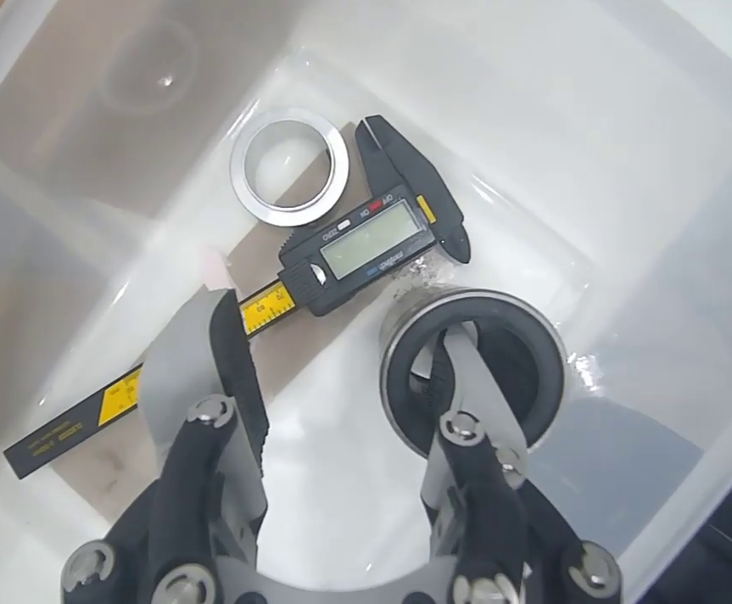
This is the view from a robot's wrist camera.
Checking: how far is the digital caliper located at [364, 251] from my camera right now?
16.7 centimeters.
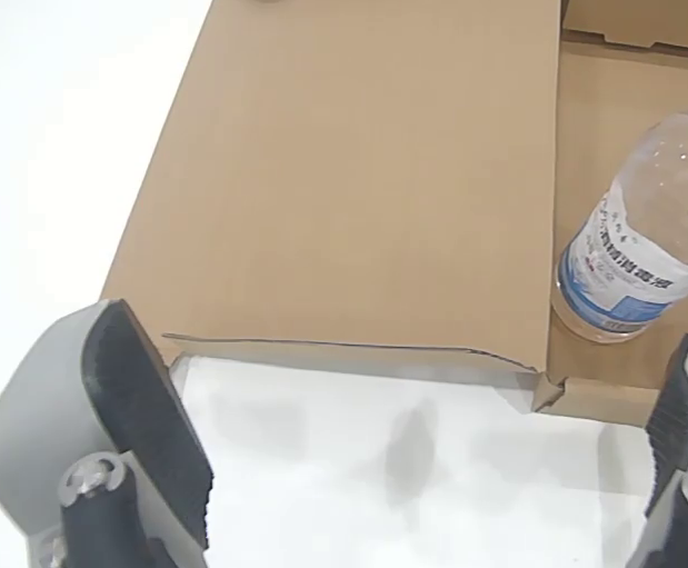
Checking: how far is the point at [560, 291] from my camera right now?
30.0 centimeters.
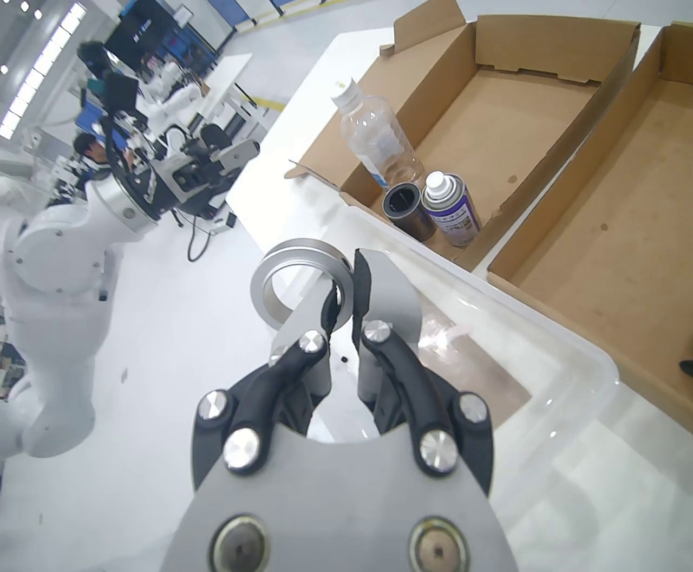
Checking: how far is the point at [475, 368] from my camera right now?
27.4 centimeters.
